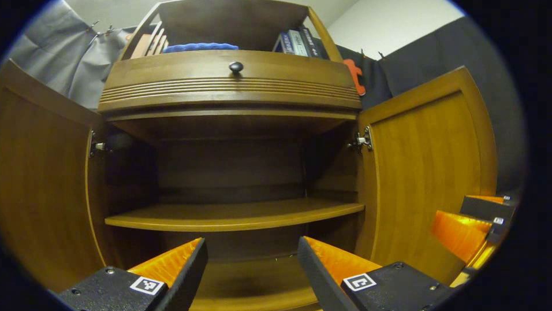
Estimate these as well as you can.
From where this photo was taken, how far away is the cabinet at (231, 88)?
0.27 metres or so.
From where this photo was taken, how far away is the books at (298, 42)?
0.49 metres or so.
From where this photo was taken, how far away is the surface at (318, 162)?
0.56 metres or so.
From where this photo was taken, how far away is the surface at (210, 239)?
0.53 metres or so.
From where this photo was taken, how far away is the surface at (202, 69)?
0.27 metres or so.
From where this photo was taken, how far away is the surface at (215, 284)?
0.37 metres or so.
